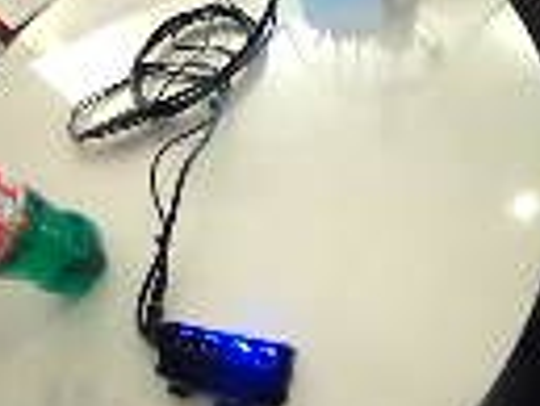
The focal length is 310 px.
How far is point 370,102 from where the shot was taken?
267 mm

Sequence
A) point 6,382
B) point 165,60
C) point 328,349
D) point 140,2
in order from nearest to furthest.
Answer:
point 328,349 < point 6,382 < point 165,60 < point 140,2

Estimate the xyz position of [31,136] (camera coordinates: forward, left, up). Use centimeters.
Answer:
(39.4, 35.0, 11.0)

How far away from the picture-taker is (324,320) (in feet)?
0.656

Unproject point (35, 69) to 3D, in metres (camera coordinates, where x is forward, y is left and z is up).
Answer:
(0.495, 0.443, 0.274)

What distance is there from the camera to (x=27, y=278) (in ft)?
0.651

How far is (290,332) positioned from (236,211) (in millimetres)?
104

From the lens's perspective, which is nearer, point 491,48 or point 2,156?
point 491,48

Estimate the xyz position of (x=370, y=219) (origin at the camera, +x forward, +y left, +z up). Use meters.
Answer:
(0.223, -0.072, -0.011)

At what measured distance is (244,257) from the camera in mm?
233

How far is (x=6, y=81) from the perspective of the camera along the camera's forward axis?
53.4 cm

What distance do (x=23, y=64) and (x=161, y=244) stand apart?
636 millimetres

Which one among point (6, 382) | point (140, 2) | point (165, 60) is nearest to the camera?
point (6, 382)

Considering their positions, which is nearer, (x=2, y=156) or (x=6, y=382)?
(x=6, y=382)

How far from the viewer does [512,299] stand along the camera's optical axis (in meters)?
0.175

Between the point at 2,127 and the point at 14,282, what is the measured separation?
0.333 m

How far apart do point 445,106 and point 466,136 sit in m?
0.033

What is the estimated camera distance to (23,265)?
18.5 cm

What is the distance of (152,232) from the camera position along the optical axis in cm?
26.4

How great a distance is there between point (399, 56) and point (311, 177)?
15.7cm

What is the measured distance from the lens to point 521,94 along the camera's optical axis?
0.238 meters

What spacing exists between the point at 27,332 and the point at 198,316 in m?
0.206

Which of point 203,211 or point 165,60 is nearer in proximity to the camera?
point 203,211
